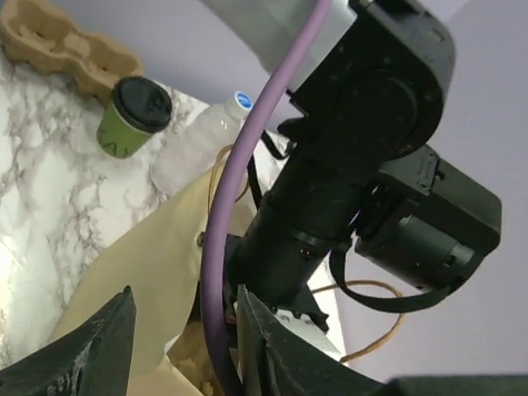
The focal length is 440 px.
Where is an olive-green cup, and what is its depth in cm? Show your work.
Location: (138, 111)
Edge pixels: (121, 157), (150, 81)
Size in pixels = √((150 − 121)² + (157 − 81)²) = 81 px
Actual size ≈ 11.9 cm
Depth = focal length × actual size ÷ size in pixels = 440 × 11.9 ÷ 81 = 64.6 cm
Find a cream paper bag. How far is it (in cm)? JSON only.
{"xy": [156, 260], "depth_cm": 37.9}
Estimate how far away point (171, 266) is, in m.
0.35
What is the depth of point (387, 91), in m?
0.20
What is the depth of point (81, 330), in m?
0.11
